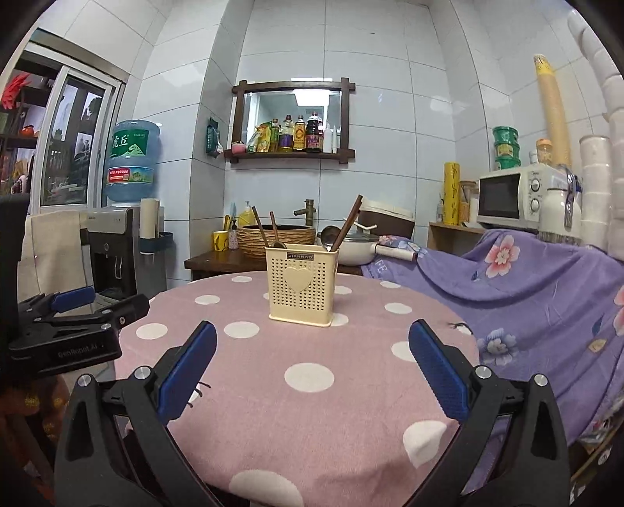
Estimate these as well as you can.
Operator: Can you estimate how far point <374, 233> is from point <361, 72> (m)?
Robot: around 1.09 meters
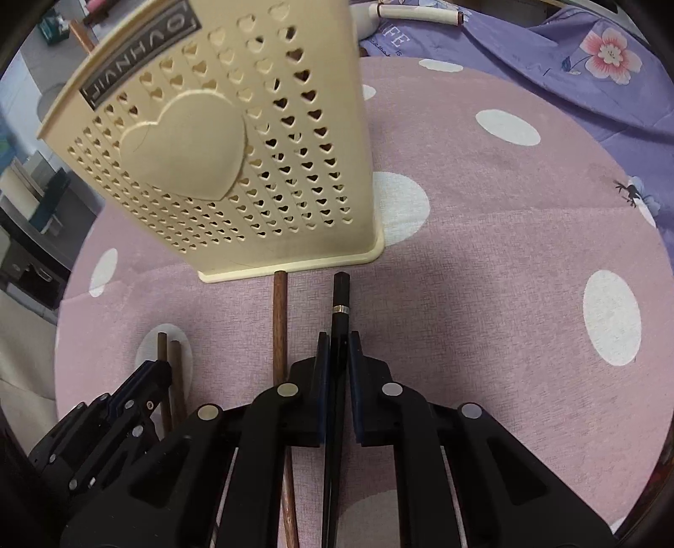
Operator: Can you estimate how far point <434, 376> is from point <345, 98> (m)?
Robot: around 0.12 meters
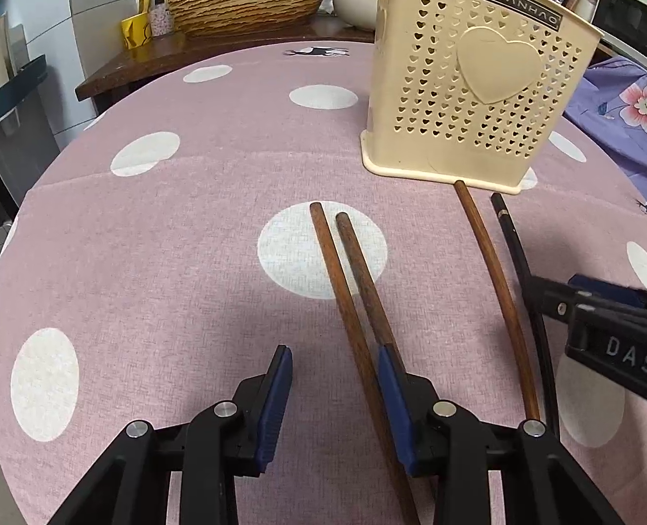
Operator: Can you estimate how far point <95, 149> is from point <271, 116> (m)?
Robot: around 0.19 meters
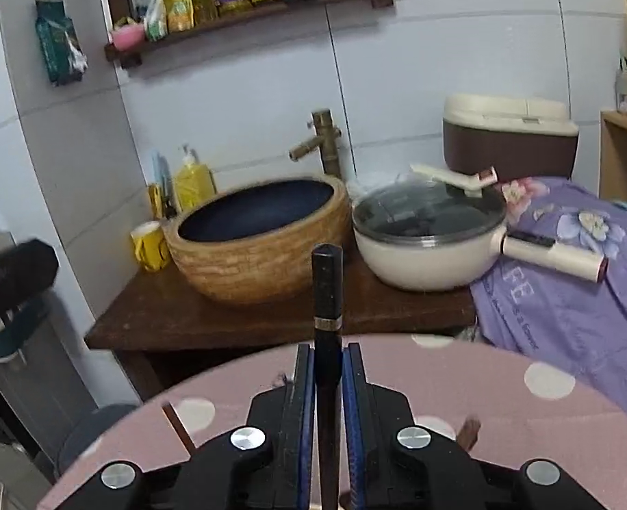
Operator: Can you estimate how far point <400, 42> is from point <9, 386> (m)?
Robot: around 1.20 meters
